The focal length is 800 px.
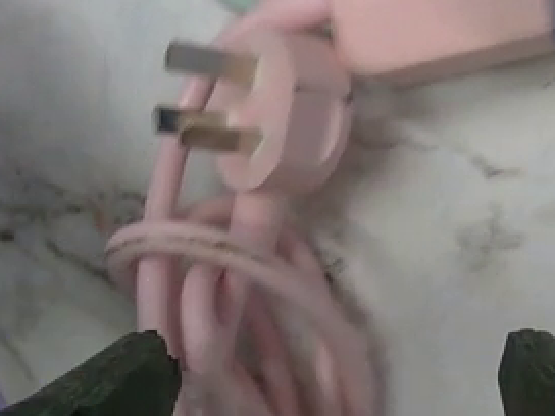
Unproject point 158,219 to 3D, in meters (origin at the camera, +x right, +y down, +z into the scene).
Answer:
(-0.027, 0.003, 0.190)

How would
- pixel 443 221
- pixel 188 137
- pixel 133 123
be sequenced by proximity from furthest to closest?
1. pixel 133 123
2. pixel 443 221
3. pixel 188 137

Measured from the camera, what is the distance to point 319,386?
0.195 metres

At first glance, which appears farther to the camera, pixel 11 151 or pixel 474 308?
pixel 11 151

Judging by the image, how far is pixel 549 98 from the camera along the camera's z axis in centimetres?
18.8

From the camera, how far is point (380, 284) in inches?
7.94

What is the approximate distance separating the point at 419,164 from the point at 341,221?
0.025m

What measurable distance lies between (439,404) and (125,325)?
0.290ft

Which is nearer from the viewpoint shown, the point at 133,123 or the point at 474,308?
the point at 474,308

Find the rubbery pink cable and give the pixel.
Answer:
(294,361)

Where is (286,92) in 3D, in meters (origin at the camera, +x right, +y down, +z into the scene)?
(0.002, -0.024, 0.168)

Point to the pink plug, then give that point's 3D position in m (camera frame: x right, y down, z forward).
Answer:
(262, 119), at (-0.003, -0.019, 0.172)

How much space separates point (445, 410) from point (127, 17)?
0.134 m

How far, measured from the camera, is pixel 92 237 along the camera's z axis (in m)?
0.228

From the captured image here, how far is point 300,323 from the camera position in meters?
0.197

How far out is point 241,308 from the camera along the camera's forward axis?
0.609ft

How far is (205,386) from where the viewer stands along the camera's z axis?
0.175 metres

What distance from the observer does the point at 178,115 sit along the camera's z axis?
178 millimetres

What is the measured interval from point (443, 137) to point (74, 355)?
0.119 meters
